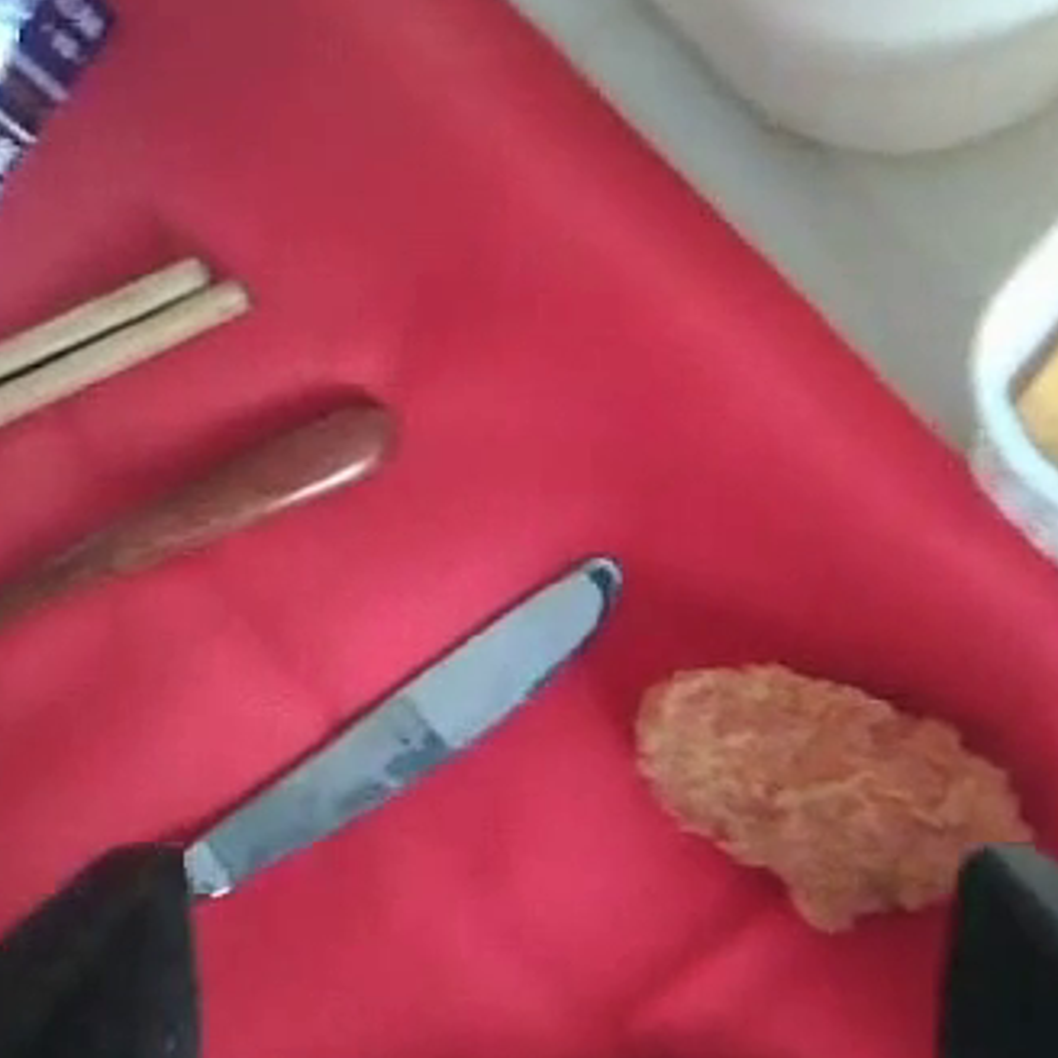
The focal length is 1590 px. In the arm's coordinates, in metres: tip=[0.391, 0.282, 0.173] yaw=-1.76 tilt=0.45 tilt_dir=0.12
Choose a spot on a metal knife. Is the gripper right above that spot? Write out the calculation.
Metal knife: pixel (459, 698)
Where the gripper would land: (689, 771)
Gap right in the picture ≈ -0.046 m
Gap up in the picture ≈ 0.012 m
Picture right, in the arm's axes = (cos(yaw), sin(yaw)) = (cos(-1.76), sin(-1.76)) = (-0.188, -0.982)
Picture up, in the arm's axes = (-sin(yaw), cos(yaw)) = (0.982, -0.188)
Move = gap right * picture right + gap up * picture up = -0.046 * (-0.188, -0.982) + 0.012 * (0.982, -0.188) = (0.020, 0.043) m
Goal = tip + move = (0.391, 0.282) + (0.020, 0.043) = (0.411, 0.325) m
Length of the move = sqrt(0.020^2 + 0.043^2) = 0.047 m
Lined up (within 0.02 m)? 0.047 >= 0.02, so no
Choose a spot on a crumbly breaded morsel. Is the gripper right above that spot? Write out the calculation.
Crumbly breaded morsel: pixel (833, 791)
Where the gripper would land: (689, 771)
Gap right in the picture ≈ 0.026 m
Gap up in the picture ≈ -0.002 m
Picture right, in the arm's axes = (cos(yaw), sin(yaw)) = (cos(-1.76), sin(-1.76)) = (-0.188, -0.982)
Picture up, in the arm's axes = (-sin(yaw), cos(yaw)) = (0.982, -0.188)
Move = gap right * picture right + gap up * picture up = 0.026 * (-0.188, -0.982) + (-0.002) * (0.982, -0.188) = (-0.007, -0.025) m
Goal = tip + move = (0.391, 0.282) + (-0.007, -0.025) = (0.384, 0.257) m
Length of the move = sqrt((-0.007)^2 + (-0.025)^2) = 0.026 m
Lined up (within 0.02 m)? 0.026 >= 0.02, so no
